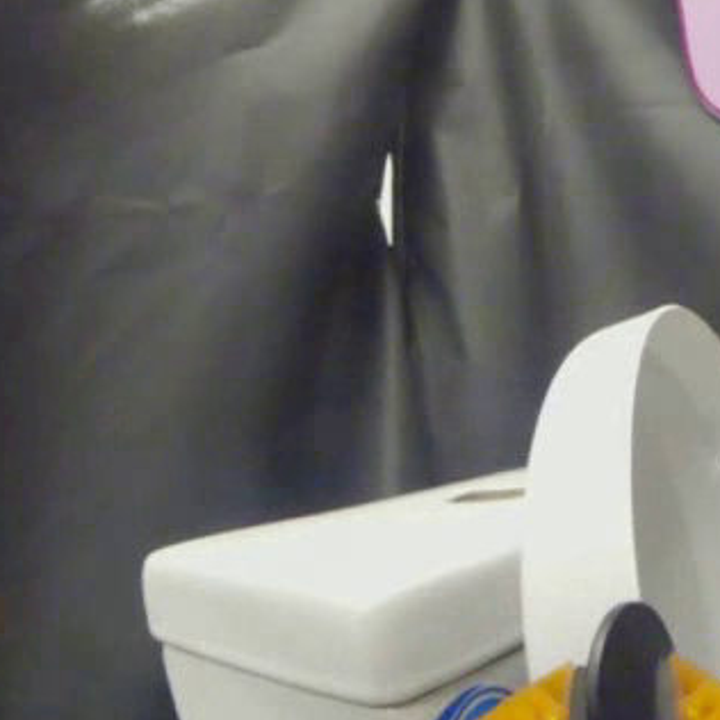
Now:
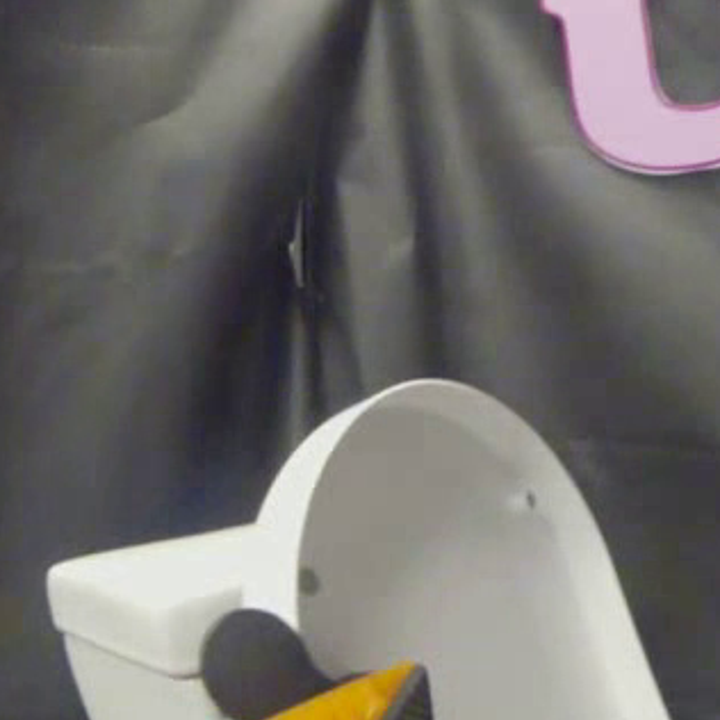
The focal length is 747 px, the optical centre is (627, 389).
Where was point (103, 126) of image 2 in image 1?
[187, 52]
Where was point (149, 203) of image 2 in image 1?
[238, 138]
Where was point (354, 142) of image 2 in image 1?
[451, 93]
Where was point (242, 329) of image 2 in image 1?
[338, 283]
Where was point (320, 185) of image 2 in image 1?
[411, 138]
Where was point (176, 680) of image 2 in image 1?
[405, 700]
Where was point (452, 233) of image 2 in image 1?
[557, 193]
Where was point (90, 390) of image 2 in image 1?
[164, 343]
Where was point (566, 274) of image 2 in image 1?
[683, 239]
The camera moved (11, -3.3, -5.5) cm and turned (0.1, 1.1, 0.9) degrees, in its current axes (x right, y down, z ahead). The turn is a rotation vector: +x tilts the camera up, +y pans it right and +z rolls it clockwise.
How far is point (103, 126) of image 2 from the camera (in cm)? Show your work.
Match in image 1: (187, 52)
Lens distortion: too large to triangulate
Depth ≈ 53.1 cm
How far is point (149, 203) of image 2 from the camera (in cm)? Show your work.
Match in image 1: (238, 138)
Lens distortion: too large to triangulate
Depth ≈ 56.6 cm
